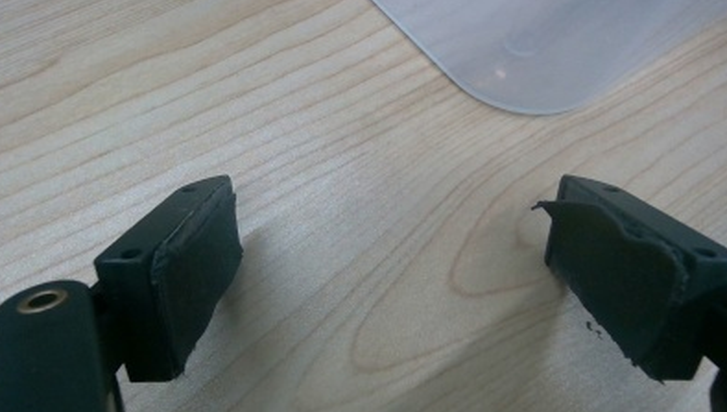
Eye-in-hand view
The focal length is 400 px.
I need the actual distance from point (187, 265) to point (593, 364), not the on-screen one. Answer in a sentence.

It comes to 0.092 m.

Which is nearer to the camera, would you say: point (83, 12) or point (508, 217)? Answer in a sentence.

That would be point (508, 217).

What's the distance to point (593, 364) from the camera position? Answer in a sentence.

It's about 0.093 m away.

Point (213, 326) closer than point (187, 265)?

No

Need to know the nearer one: point (72, 80) or point (489, 315). Answer in a sentence.

The nearer one is point (489, 315).

Report the point-to-point distance between point (83, 12) and point (489, 315). Answer in a sentence.

They're about 0.166 m apart.

